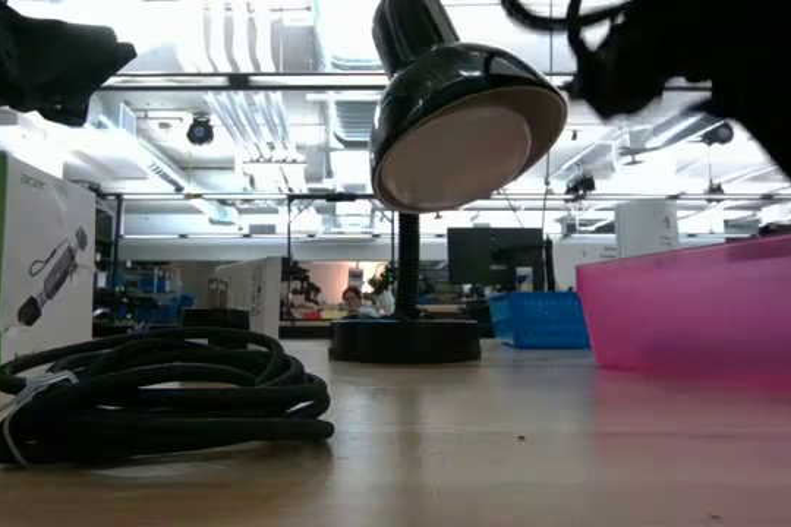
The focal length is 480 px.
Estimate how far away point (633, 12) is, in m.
0.24
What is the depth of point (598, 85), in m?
0.25
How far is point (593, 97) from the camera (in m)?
0.26
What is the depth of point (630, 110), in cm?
28.2
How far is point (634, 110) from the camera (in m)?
0.28
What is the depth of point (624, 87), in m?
0.18
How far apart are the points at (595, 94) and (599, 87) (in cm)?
1.2
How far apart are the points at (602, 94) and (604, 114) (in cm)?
1.1
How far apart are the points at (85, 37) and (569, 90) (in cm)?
32.7
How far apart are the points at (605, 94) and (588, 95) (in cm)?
1.0
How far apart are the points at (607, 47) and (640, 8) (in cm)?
2.7
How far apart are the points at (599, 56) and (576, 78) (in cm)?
2.2
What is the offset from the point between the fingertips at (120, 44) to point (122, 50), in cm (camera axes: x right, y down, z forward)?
-0.6, -0.2, 1.4
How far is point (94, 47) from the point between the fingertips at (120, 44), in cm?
2.5
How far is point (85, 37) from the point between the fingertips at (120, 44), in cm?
2.7
